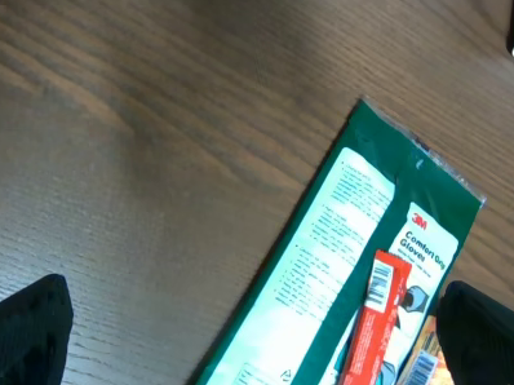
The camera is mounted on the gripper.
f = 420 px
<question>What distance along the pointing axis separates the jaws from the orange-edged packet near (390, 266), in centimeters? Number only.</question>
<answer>17</answer>
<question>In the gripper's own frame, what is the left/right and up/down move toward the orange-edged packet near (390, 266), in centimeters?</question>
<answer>right by 10, down by 13</answer>
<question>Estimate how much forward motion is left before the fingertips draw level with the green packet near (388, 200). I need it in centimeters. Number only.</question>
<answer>19</answer>
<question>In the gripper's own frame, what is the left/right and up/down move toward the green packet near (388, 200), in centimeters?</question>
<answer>right by 10, down by 9</answer>
